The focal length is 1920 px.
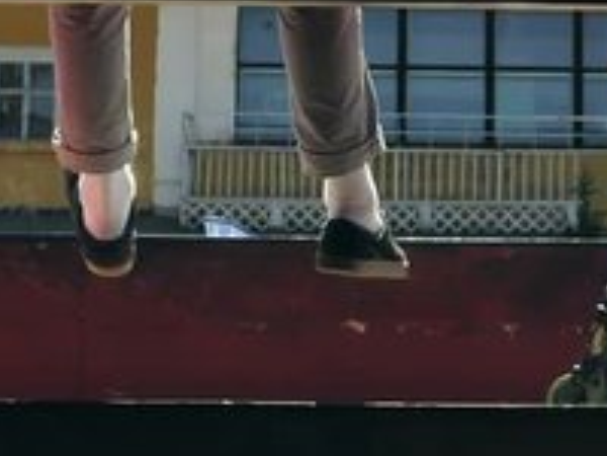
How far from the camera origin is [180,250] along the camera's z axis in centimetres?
691

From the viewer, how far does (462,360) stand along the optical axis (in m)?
6.87

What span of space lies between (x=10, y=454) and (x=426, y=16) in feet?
79.8

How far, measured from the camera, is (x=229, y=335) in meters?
6.91

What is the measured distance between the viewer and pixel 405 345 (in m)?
6.83

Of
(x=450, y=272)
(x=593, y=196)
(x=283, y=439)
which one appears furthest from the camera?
(x=593, y=196)

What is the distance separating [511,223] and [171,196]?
459cm

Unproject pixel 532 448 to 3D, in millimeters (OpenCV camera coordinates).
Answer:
(360, 348, 3021)

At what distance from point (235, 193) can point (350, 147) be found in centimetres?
2102

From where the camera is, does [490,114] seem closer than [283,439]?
No

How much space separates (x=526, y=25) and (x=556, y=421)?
78.9 ft

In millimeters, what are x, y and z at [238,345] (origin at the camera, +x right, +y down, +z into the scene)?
(-227, 414, 6902)

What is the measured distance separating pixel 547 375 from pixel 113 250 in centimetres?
182

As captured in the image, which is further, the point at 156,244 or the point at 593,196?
the point at 593,196

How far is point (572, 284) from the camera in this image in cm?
682

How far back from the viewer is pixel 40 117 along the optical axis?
25.7m

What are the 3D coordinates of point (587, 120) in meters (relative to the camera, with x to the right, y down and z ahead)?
(3.89, -1.49, 26.27)

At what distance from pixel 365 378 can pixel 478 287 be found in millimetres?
514

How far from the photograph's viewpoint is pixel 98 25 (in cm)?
491

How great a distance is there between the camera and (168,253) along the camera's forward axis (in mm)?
6928

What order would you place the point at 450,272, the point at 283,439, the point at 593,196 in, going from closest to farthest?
the point at 283,439 < the point at 450,272 < the point at 593,196

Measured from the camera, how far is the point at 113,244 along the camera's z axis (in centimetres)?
567
